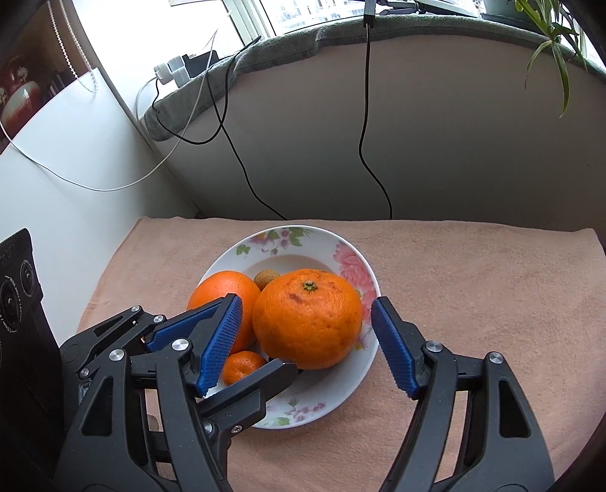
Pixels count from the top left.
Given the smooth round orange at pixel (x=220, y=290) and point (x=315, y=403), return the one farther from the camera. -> The smooth round orange at pixel (x=220, y=290) is the farther one.
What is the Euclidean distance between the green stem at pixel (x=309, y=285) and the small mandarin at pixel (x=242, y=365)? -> Around 75 millimetres, point to point.
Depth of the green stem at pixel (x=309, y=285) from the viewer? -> The camera is 136 millimetres from the green stem at pixel (x=309, y=285).
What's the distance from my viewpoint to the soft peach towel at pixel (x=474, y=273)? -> The depth is 161 millimetres.
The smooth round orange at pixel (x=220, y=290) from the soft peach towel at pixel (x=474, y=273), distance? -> About 208 millimetres.
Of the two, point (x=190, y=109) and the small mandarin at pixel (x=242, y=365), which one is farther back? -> Point (x=190, y=109).
